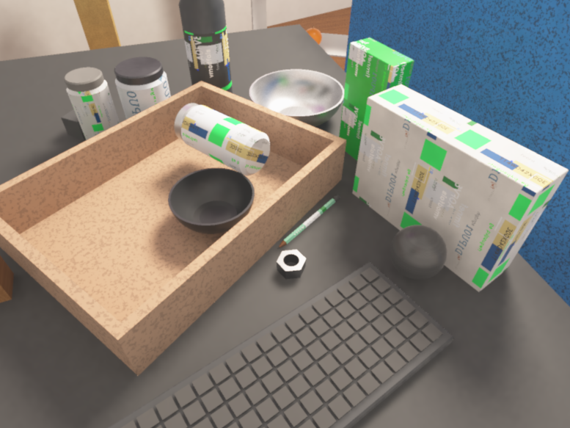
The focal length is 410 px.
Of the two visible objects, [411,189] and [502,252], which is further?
[411,189]

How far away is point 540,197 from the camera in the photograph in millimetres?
409

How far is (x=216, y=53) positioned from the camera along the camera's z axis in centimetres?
71.9

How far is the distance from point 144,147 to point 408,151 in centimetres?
42.1

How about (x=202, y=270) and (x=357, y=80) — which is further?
(x=357, y=80)

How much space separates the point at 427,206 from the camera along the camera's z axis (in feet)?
1.680

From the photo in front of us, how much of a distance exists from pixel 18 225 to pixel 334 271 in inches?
16.90

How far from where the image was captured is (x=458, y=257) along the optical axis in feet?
1.656

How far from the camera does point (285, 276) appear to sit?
51.2 cm

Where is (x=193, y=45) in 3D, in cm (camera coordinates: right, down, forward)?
(-15.8, -29.1, 70.6)

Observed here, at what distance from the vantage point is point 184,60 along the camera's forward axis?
960mm

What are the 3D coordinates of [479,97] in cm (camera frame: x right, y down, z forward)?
(36.2, -21.7, 76.6)

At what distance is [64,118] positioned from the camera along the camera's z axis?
0.711 m

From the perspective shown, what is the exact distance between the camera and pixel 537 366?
1.430ft

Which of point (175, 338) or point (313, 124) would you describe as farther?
point (313, 124)

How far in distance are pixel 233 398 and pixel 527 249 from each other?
602mm

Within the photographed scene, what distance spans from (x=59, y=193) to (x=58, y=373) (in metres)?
0.265
